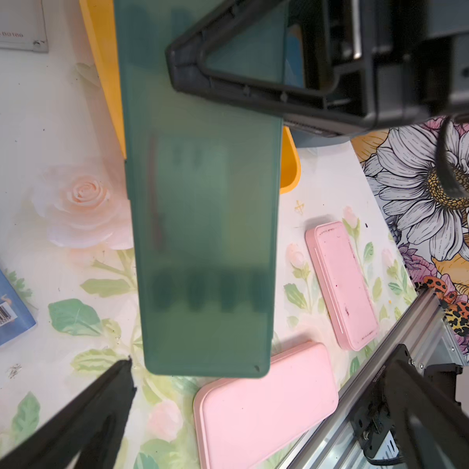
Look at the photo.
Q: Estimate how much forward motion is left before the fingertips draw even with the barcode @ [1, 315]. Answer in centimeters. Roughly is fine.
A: 11 centimeters ahead.
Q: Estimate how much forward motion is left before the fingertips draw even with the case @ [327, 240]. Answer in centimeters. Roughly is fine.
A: 34 centimeters ahead.
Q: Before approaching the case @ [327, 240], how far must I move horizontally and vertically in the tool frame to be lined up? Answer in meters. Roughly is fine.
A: The in-plane displacement from the gripper axis to the case @ [327, 240] amounts to 0.11 meters to the right and 0.14 meters down.
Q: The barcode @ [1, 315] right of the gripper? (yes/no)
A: no
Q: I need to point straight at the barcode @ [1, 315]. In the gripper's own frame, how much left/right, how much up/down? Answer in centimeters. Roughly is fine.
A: It's 22 centimeters to the left and 8 centimeters down.
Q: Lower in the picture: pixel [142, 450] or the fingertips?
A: Pixel [142, 450] is lower in the picture.
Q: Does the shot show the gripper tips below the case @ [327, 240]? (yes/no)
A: Yes.
